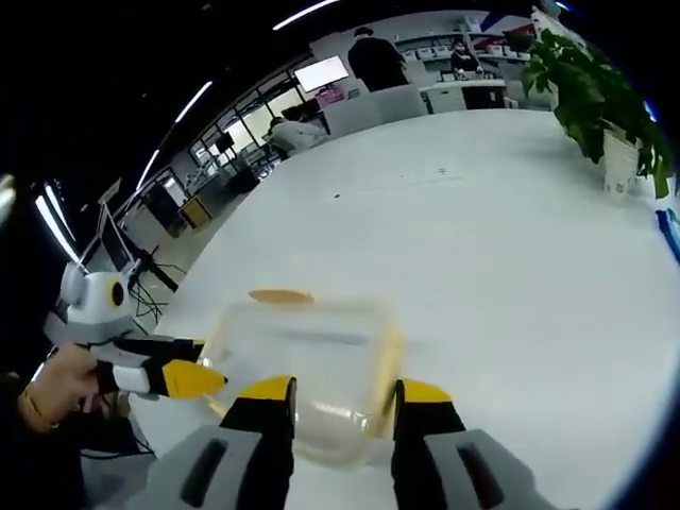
So how far away from us is point x=251, y=371 in this picture? I need it in m. -> 0.228m
ok so point x=496, y=197 and point x=418, y=312, which one is further away from the camera in this shot -> Point x=496, y=197
Which object, point x=189, y=245 or point x=514, y=177, has more distance to the camera? -> Point x=189, y=245
What's the 3D distance point x=251, y=371 to point x=363, y=405? I need it in m. -> 0.150m
